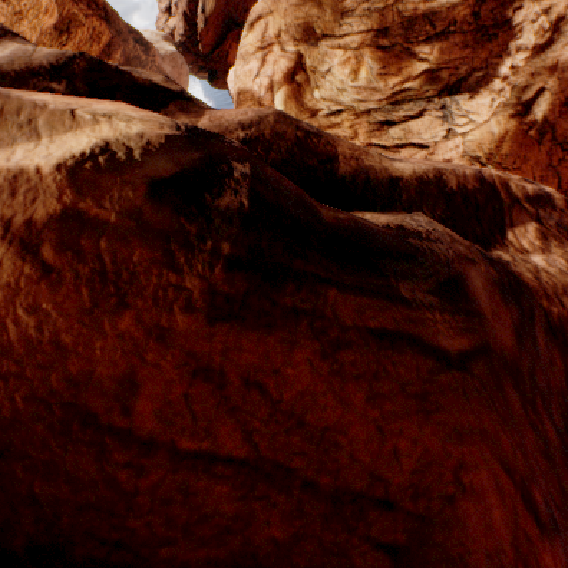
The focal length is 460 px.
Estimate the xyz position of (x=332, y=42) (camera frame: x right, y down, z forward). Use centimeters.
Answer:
(271, -1394, 2561)

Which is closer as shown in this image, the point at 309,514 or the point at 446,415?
the point at 309,514

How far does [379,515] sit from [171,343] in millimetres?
1696

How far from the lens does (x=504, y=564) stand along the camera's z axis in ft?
10.7

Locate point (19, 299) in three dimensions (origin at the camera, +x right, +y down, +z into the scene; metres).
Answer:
(-1.46, 0.08, 2.48)

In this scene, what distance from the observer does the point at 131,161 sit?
8.99 ft

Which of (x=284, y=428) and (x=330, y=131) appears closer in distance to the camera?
(x=284, y=428)

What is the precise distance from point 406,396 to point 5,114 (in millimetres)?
3192

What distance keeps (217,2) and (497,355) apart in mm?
48334

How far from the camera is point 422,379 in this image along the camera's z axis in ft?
10.6

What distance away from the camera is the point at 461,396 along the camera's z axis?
343 centimetres

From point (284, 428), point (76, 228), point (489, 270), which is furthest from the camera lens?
point (489, 270)

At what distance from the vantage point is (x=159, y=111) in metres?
6.43

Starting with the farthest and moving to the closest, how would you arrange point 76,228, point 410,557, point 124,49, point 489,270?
1. point 124,49
2. point 489,270
3. point 410,557
4. point 76,228

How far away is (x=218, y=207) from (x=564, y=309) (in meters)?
5.07

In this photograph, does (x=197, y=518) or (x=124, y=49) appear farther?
(x=124, y=49)

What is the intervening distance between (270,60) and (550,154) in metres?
16.3

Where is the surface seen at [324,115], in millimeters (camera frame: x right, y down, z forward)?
(2322, -9857, 26189)

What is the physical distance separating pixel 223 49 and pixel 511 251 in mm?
47244

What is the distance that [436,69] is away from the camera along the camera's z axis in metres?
24.5

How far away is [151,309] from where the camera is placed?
2560mm

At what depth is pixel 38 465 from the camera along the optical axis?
2429mm

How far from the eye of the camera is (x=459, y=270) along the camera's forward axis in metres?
4.74
